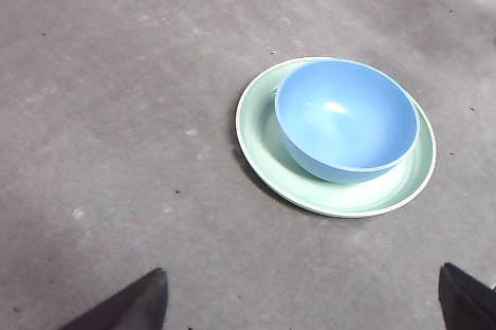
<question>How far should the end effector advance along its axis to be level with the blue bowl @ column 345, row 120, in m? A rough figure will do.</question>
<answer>0.39 meters forward.</answer>
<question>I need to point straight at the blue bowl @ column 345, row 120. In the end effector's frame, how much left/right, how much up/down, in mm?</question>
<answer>Move the gripper 41 millimeters right and 62 millimeters down.</answer>
